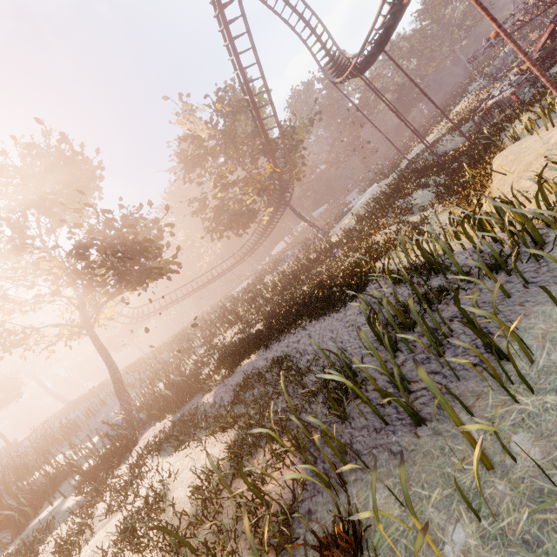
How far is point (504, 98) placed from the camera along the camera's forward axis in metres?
21.2

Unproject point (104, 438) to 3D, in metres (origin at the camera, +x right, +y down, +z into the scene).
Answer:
(-7.72, 7.10, 12.38)

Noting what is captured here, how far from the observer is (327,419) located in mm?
4809

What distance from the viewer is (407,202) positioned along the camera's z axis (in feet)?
56.9

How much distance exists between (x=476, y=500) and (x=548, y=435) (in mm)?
868

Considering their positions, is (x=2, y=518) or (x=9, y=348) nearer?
(x=2, y=518)

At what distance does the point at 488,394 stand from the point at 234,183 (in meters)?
25.4

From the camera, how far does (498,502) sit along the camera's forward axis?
7.64ft

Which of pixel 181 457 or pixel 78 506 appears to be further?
pixel 78 506

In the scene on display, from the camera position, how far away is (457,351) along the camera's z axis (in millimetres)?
4086

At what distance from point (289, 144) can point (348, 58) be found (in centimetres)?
881

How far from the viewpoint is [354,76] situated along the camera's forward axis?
21094mm

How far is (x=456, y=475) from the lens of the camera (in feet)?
8.91

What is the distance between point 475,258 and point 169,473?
8885 millimetres

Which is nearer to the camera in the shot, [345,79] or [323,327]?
[323,327]

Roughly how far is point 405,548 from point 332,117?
87547 millimetres

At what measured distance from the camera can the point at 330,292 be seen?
11227 millimetres

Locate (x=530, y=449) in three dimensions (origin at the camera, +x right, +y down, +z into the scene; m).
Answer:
(2.25, 1.53, 2.48)

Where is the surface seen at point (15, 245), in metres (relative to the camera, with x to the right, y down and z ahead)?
(-10.06, -1.25, 10.64)

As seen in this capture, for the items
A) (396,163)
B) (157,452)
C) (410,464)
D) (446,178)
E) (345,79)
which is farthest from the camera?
(396,163)

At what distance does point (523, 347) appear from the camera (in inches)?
123

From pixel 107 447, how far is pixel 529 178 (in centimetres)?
1829

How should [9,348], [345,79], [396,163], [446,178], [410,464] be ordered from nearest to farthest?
[410,464], [9,348], [446,178], [345,79], [396,163]
